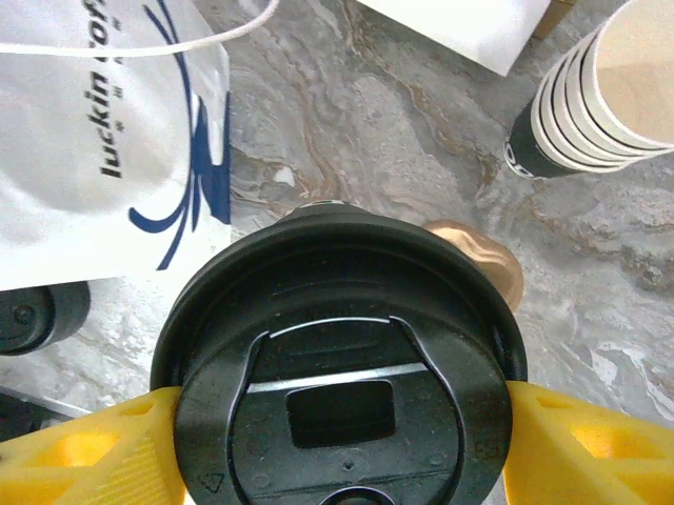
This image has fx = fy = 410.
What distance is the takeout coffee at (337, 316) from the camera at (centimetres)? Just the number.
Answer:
7
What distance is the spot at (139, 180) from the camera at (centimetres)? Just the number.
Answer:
25
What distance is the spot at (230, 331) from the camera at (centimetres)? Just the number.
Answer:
8
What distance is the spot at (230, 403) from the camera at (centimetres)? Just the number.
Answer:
8
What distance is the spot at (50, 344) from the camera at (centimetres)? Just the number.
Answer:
40
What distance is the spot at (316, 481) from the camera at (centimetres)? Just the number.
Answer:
8
